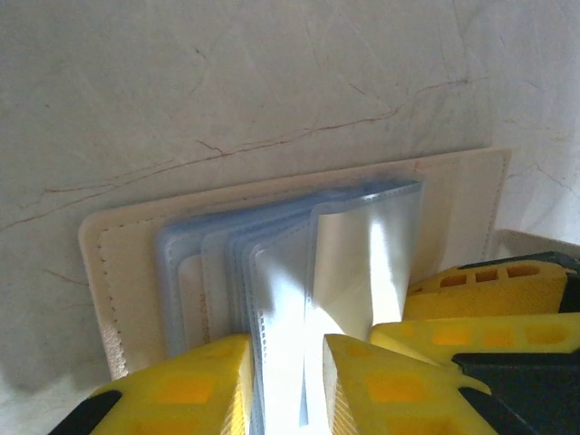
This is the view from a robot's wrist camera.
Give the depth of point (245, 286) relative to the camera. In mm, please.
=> 85
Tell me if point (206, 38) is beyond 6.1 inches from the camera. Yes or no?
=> no
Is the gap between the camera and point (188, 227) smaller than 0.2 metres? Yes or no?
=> yes
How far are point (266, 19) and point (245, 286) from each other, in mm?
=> 62
